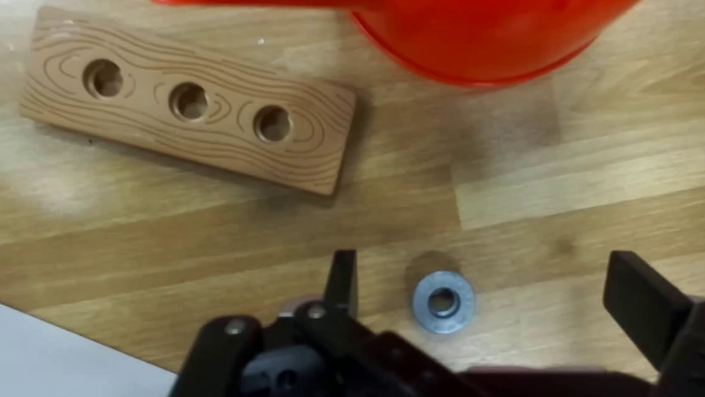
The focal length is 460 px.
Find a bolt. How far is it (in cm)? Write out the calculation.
Pixel: (443, 326)
Opposite edges: (411, 302), (475, 302)
Span in the image = 475 - 411 = 64 px
Real span ≈ 2.3 cm
Depth = focal length * real span / span in the image = 460 * 2.3 / 64 = 16.5 cm
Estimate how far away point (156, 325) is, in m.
0.17
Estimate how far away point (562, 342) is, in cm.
18.3
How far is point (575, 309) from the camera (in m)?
0.18
